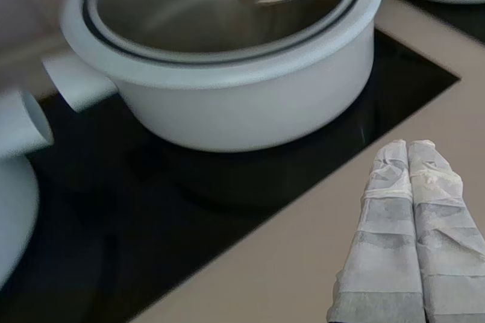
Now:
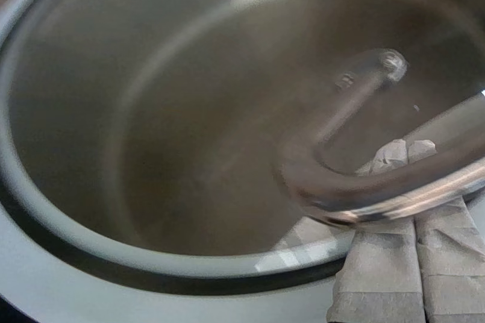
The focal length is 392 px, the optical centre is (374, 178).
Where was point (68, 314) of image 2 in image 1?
[142, 72]
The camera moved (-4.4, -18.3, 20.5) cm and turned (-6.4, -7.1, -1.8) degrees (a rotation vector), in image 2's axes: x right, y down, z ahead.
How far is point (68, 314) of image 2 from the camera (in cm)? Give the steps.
Match in image 1: (142, 72)
Lens distortion: small
With the camera's turn undone = (142, 72) rotated by (6.4, 7.1, 1.8) degrees = (200, 25)
Disparity in y = 25 − 314 = -289 px
Pixels from centre = 25 − 178 = -153 px
Depth = (focal length × move down − pixels from centre × move ahead) ÷ disparity = (392 × (-18.3) − (-153) × 20.5) ÷ (-289) = (-7173.6 − (-3136.5)) ÷ (-289) = -4037.1 ÷ (-289) = 14.0 cm
